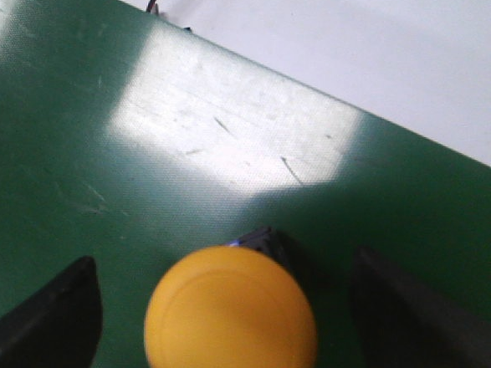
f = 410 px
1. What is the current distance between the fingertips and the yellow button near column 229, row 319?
Distance is 2.5 cm.
